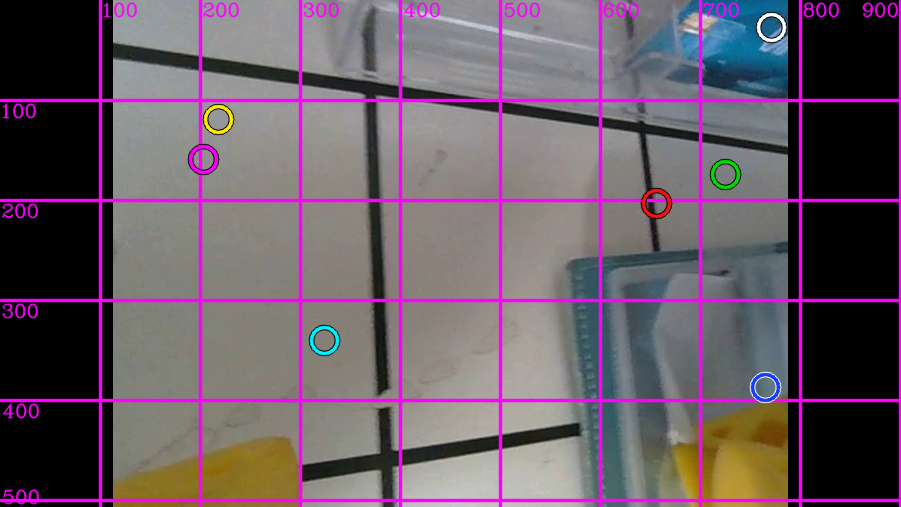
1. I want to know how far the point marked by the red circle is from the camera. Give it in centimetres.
Approximately 20.0 cm.
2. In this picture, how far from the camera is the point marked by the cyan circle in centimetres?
Approximately 14.7 cm.
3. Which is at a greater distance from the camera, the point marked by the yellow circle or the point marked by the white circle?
The point marked by the white circle.
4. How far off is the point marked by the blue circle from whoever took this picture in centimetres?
Approximately 19.4 cm.
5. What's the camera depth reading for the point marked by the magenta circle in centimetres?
Approximately 14.3 cm.
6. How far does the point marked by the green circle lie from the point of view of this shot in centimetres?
Approximately 21.8 cm.
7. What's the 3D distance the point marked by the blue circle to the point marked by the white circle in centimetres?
Approximately 12.4 cm.
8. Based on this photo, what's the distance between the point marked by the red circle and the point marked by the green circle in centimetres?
Approximately 4.1 cm.
